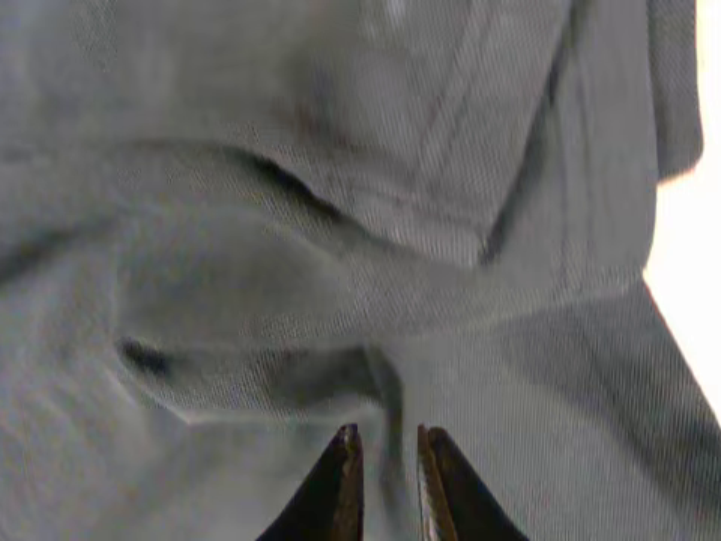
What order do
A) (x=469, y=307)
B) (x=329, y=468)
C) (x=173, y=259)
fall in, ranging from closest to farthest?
(x=329, y=468) → (x=469, y=307) → (x=173, y=259)

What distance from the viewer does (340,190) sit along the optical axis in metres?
0.12

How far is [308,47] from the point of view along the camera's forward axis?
0.12 metres

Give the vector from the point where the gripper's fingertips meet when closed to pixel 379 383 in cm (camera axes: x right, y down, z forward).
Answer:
(-0.2, -0.2, 4.6)

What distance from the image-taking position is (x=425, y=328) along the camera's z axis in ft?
0.42

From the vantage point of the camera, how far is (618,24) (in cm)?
9.8

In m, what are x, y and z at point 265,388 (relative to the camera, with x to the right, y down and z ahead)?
(-0.028, 0.035, 0.147)

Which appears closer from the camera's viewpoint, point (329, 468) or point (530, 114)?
point (329, 468)

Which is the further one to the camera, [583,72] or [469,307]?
[469,307]

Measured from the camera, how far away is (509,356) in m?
0.13

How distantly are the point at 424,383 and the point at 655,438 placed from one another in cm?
6.3

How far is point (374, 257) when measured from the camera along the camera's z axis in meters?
0.13

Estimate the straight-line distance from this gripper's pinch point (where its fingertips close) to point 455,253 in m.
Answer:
0.05

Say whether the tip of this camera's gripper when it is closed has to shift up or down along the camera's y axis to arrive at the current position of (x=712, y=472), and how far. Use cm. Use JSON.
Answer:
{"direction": "down", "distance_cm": 1.9}

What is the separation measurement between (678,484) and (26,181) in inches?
8.10

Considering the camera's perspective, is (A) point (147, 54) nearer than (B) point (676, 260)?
No

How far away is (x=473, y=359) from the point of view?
0.427 feet

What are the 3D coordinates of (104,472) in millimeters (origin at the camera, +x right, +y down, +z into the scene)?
(-91, 72, 181)

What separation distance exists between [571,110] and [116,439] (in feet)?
0.57

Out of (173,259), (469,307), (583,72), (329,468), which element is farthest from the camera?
(173,259)

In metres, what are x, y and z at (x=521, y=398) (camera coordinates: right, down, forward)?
(0.044, 0.035, 0.129)

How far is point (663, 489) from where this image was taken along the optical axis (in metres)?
0.12

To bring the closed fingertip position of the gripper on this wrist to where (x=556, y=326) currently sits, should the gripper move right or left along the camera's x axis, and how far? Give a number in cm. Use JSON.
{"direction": "right", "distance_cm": 4.3}

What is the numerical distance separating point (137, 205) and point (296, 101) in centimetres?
5.7

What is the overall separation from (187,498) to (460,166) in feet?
0.48

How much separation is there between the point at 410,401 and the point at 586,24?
10.4cm

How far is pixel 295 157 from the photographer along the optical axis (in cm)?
12.7
